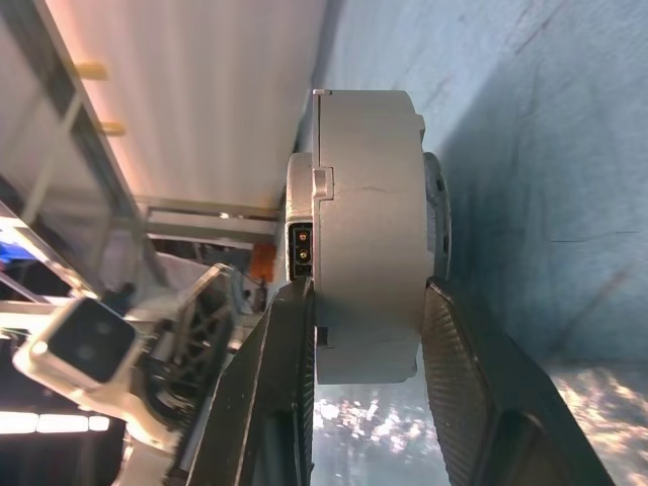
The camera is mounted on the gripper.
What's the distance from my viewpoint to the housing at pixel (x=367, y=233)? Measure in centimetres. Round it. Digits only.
9
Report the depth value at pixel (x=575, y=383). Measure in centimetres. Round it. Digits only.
9
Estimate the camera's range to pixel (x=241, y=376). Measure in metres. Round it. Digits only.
0.07
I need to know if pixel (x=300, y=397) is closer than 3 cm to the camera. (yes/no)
No.
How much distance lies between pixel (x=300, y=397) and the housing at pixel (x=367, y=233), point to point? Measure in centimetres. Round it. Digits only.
4
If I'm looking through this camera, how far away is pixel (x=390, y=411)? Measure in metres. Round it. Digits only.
0.19
